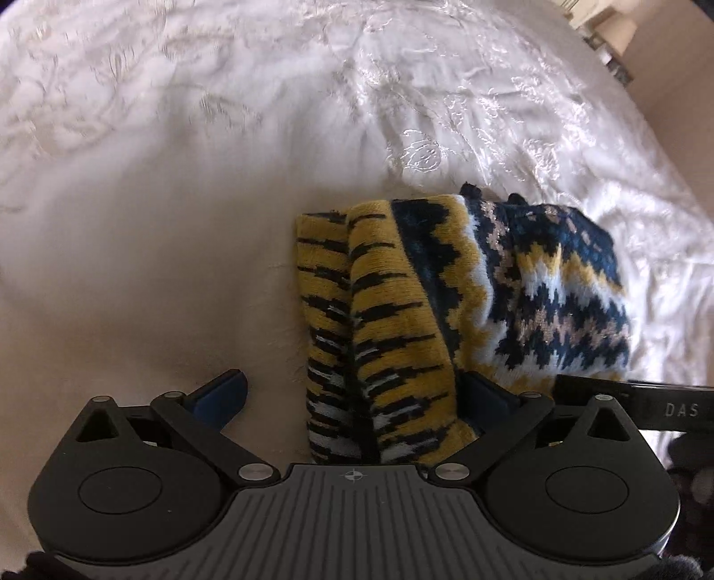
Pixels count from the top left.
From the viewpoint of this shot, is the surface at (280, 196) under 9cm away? No.
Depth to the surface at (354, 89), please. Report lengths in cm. 19.2cm.
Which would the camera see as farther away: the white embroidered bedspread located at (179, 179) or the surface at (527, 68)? The surface at (527, 68).
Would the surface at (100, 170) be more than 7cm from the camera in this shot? Yes.
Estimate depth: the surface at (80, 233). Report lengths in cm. 10.6cm.
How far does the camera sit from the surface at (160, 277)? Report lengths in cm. 11.9cm.
